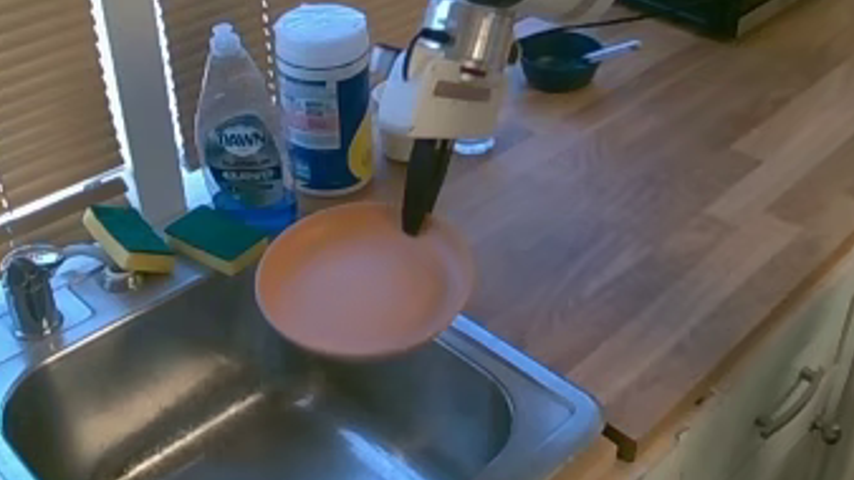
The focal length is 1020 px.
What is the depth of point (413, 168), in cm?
98.0
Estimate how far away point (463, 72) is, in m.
0.951
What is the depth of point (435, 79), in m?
0.918
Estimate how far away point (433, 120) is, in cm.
93.0
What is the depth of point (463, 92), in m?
0.978
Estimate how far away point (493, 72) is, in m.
0.999
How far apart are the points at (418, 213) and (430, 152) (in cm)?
6.3
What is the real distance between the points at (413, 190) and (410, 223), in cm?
3.3
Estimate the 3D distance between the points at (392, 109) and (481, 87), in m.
0.145
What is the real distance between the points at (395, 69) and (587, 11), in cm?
17.6
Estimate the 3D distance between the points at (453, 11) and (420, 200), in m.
0.186
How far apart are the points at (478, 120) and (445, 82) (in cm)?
9.7
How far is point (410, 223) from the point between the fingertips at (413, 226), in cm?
0.8
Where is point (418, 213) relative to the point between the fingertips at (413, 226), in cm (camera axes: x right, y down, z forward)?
0.5, -1.4, -1.4
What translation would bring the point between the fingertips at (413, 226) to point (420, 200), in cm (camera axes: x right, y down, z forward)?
0.7, -2.6, -1.7
